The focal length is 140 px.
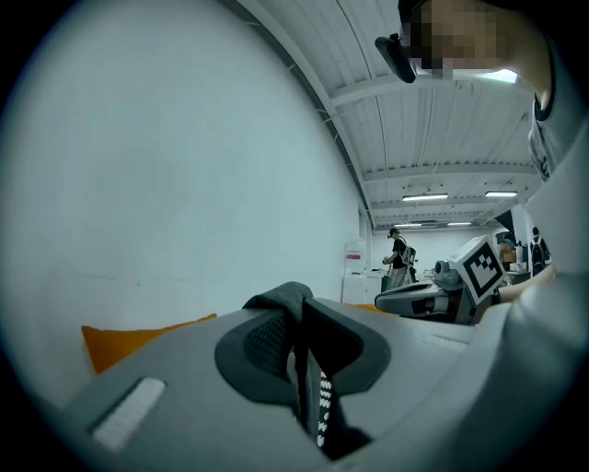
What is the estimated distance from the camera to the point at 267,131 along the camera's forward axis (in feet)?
2.170

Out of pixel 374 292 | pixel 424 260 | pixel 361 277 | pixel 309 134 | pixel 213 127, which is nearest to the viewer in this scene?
pixel 213 127

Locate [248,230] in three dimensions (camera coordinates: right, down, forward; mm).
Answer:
(-201, -22, 569)

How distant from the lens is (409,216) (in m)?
4.142

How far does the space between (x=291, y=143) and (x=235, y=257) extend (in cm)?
81.3

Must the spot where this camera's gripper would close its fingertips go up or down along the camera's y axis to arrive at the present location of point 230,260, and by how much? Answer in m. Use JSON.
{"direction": "down", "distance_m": 0.042}

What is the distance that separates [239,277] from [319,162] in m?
1.201

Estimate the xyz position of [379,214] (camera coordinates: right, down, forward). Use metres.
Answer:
(2.923, -0.724, 4.392)

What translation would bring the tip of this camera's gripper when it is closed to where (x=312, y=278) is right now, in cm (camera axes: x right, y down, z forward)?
(11.8, 27.5, 90.2)

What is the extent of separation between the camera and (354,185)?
2.612m

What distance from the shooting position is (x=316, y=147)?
1.174 meters

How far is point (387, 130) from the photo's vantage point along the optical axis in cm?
142.8

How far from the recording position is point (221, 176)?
465mm

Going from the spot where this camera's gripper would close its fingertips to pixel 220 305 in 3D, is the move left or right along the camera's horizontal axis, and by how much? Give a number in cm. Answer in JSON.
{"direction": "left", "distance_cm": 28.0}

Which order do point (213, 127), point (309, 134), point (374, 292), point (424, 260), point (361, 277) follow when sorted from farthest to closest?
point (424, 260) > point (374, 292) > point (361, 277) > point (309, 134) > point (213, 127)

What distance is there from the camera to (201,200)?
0.406m

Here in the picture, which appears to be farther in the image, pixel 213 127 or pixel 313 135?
pixel 313 135

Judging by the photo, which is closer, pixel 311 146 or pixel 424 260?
pixel 311 146

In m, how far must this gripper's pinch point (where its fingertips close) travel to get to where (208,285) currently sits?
0.444

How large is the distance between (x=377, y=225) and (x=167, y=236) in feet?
19.861

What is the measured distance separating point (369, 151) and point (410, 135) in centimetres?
69.0

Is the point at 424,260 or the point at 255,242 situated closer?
the point at 255,242

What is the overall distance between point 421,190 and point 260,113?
3854mm

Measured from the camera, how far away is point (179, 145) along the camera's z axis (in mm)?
326

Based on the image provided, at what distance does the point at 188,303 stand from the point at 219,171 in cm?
47.2

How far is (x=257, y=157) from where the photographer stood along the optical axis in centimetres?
61.0

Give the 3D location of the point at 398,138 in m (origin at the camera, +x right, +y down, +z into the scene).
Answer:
(1.498, -1.399, 1.500)
